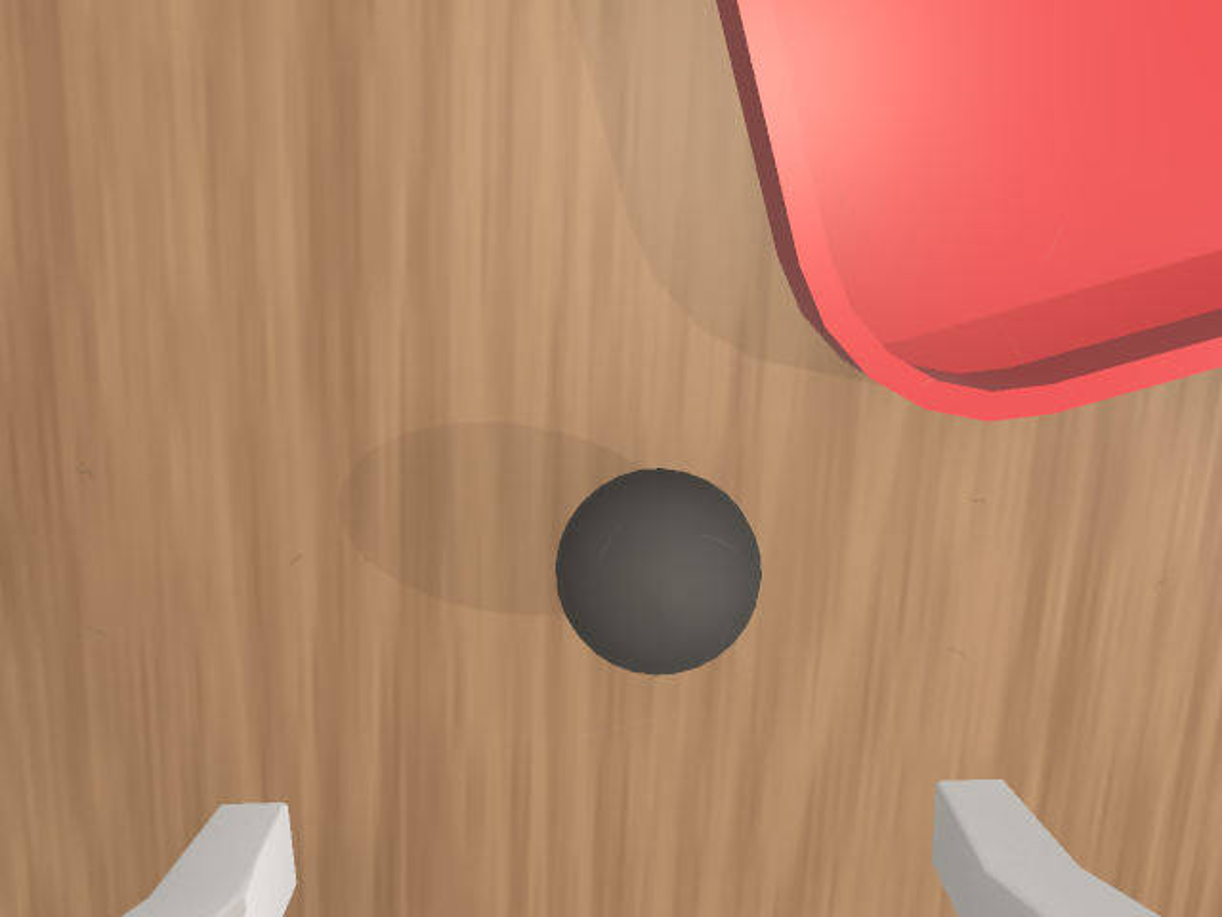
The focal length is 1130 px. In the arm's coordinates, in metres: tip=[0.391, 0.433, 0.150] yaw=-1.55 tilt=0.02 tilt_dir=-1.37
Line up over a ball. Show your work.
Ball: at (657, 572)
Spot straight below the gripper: (598, 614)
Offset right in the picture ≈ 0.011 m
Offset up in the picture ≈ 0.009 m
Picture right, in the arm's axes = (cos(yaw), sin(yaw)) = (cos(-1.55), sin(-1.55)) = (0.021, -1.000)
Picture up, in the arm's axes = (-sin(yaw), cos(yaw)) = (1.000, 0.021)
Move = offset right × picture right + offset up × picture up = 0.011 × (0.021, -1.000) + 0.009 × (1.000, 0.021) = (0.009, -0.011) m
Goal = tip + move = (0.391, 0.433) + (0.009, -0.011) = (0.400, 0.422) m
Distance to move = √(0.009² + (-0.011)²) = 0.014 m
Lined up already (within 0.02 m)? 0.014 < 0.02, so yes
